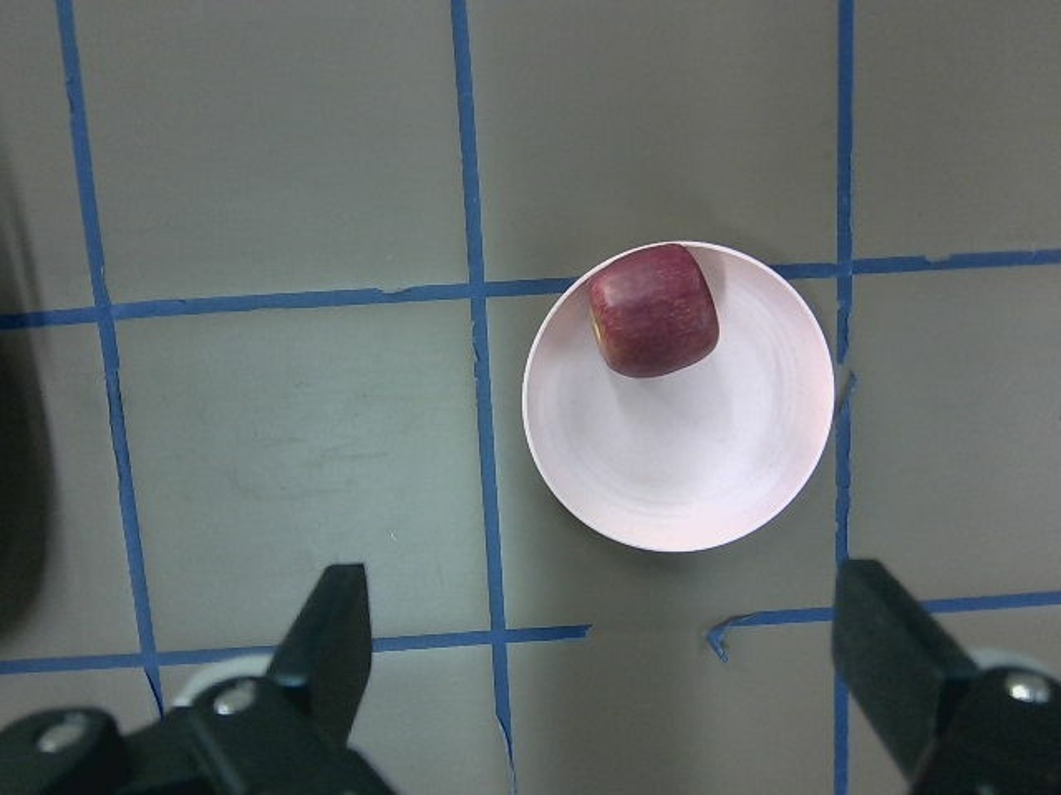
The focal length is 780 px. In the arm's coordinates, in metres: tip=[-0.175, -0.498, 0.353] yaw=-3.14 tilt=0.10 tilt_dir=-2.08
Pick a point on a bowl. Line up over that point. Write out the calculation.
Bowl: pixel (680, 462)
Where the gripper would land: (548, 394)
Offset right in the picture ≈ 0.088 m
Offset up in the picture ≈ -0.049 m
Picture right, in the arm's axes = (cos(yaw), sin(yaw)) = (cos(-3.14), sin(-3.14)) = (-1.000, -0.002)
Picture up, in the arm's axes = (-sin(yaw), cos(yaw)) = (0.002, -1.000)
Move = offset right × picture right + offset up × picture up = 0.088 × (-1.000, -0.002) + (-0.049) × (0.002, -1.000) = (-0.088, 0.049) m
Goal = tip + move = (-0.175, -0.498) + (-0.088, 0.049) = (-0.263, -0.449) m
Distance to move = √((-0.088)² + 0.049²) = 0.101 m
Lined up before moving (within 0.02 m)? 0.101 ≥ 0.02, so no
